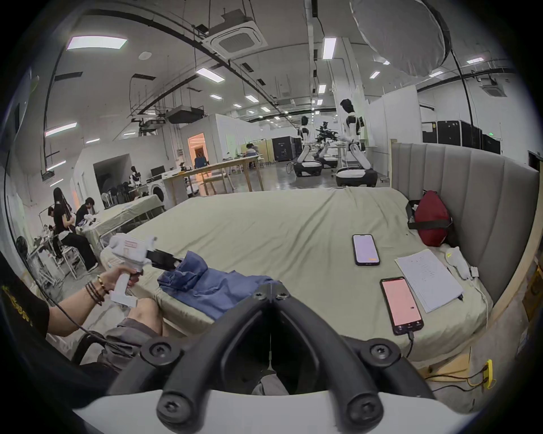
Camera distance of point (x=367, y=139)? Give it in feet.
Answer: 9.1
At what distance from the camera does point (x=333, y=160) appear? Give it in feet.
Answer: 14.7
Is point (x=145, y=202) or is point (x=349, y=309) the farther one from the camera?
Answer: point (x=145, y=202)
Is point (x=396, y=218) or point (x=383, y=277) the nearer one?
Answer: point (x=383, y=277)
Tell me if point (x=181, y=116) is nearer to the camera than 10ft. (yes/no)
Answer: no
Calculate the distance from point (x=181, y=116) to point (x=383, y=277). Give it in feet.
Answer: 26.2
